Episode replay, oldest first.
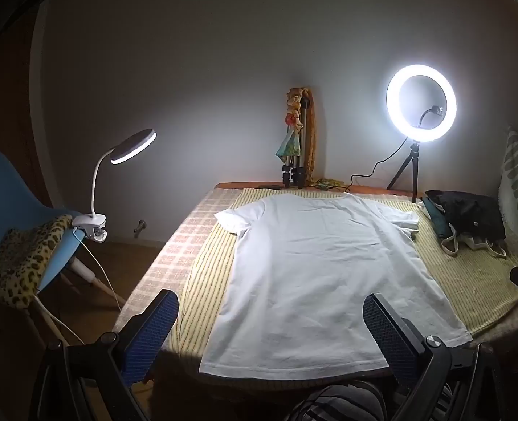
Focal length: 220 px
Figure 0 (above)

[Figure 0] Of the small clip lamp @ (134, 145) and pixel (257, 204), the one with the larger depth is pixel (257, 204).
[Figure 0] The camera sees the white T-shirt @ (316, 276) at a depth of 380 millimetres.
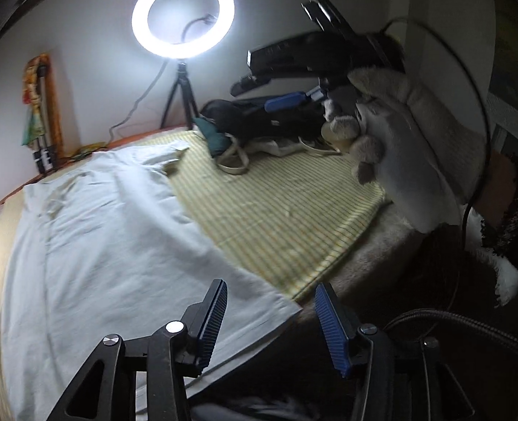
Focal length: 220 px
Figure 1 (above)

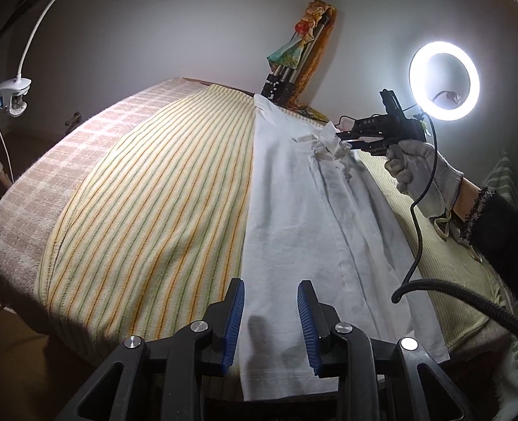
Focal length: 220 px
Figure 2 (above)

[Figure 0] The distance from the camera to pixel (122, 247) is 1087 millimetres.
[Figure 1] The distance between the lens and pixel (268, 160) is 400 millimetres.
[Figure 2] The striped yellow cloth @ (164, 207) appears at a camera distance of 185 millimetres.
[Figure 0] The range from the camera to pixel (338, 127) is 679 millimetres.
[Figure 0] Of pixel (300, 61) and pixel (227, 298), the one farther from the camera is pixel (300, 61).
